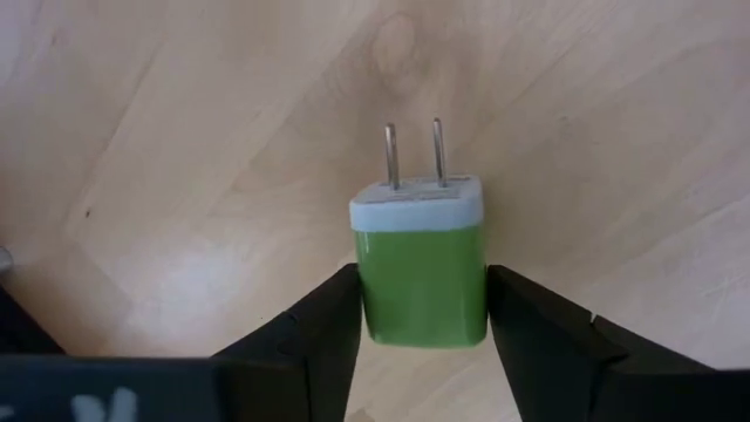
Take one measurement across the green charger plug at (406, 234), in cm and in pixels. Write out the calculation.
Physical span ≈ 3.1 cm
Edges: (355, 236), (480, 232)
Span in pixels = √((480 − 355)² + (236 − 232)²) = 125 px
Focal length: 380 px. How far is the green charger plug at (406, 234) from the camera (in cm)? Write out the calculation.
Distance from the camera = focal length × physical span / span in pixels = 380 × 3.1 / 125 = 9.4 cm
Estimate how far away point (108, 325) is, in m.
0.168
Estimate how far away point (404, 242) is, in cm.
9.3
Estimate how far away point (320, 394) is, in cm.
6.6
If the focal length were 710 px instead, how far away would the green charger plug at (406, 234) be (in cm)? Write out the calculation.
Distance from the camera = focal length × physical span / span in pixels = 710 × 3.1 / 125 = 17.6 cm
